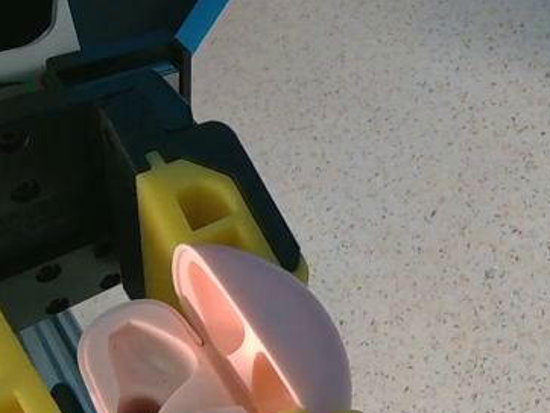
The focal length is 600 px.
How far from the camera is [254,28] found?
648 millimetres

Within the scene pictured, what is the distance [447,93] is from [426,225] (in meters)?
0.108

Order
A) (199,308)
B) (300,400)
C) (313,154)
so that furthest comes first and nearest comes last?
1. (313,154)
2. (199,308)
3. (300,400)

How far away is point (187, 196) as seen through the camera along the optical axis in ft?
0.421

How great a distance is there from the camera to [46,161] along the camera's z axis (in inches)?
5.36

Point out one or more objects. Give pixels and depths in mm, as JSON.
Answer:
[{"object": "open case", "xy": [140, 383], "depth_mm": 109}]

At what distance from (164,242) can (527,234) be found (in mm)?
311

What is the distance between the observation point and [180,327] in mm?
111

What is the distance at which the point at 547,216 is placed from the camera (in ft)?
1.211

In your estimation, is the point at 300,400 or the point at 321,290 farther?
the point at 321,290

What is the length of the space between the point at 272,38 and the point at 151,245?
20.50 inches

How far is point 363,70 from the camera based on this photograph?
0.520 m

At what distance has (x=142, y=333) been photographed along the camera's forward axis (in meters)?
0.112

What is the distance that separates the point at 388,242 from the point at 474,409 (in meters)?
0.135

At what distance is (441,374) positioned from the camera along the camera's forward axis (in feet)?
1.235

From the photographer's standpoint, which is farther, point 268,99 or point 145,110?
point 268,99

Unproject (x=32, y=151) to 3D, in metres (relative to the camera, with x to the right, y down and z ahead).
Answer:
(-0.052, -0.012, 0.133)

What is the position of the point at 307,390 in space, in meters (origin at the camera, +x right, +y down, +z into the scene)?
(0.005, 0.028, 0.088)
